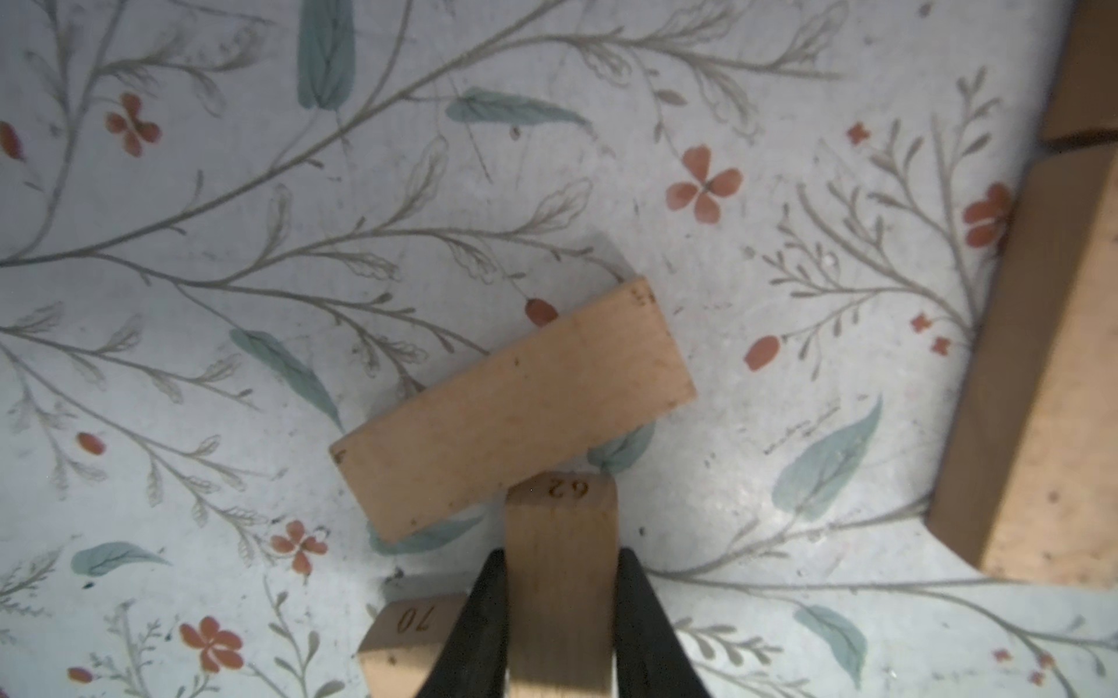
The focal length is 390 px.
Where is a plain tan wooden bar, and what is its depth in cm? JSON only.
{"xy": [561, 510], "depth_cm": 8.2}
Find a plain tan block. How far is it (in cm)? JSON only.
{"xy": [405, 638], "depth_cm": 9.8}
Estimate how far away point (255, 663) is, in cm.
11.5
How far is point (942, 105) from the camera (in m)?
0.073
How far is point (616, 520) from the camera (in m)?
0.082
